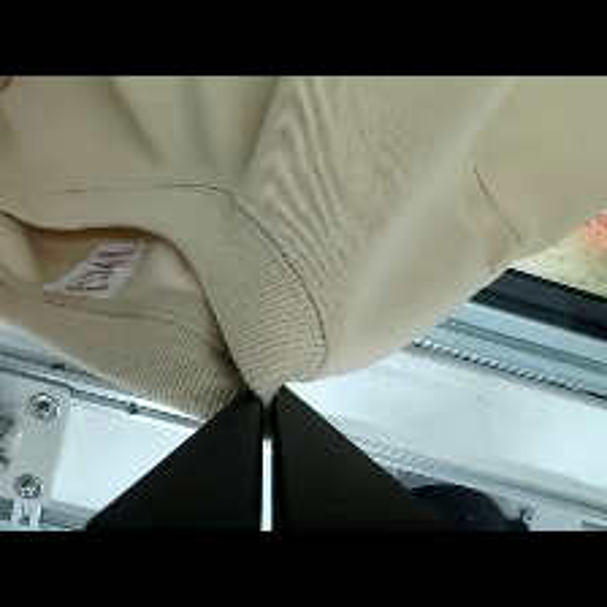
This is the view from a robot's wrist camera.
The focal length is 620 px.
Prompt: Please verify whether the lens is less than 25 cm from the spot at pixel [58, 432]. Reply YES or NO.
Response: NO

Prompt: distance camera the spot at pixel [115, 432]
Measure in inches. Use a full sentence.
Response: The z-distance from the camera to the spot at pixel [115, 432] is 16.8 in.

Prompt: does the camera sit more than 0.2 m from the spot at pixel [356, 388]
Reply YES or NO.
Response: YES

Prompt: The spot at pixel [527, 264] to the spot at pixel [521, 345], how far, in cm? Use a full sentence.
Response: The spot at pixel [521, 345] lies at a distance from the spot at pixel [527, 264] of about 5.7 cm.

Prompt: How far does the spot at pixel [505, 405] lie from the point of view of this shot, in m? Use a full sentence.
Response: The camera sees the spot at pixel [505, 405] at a depth of 0.419 m.

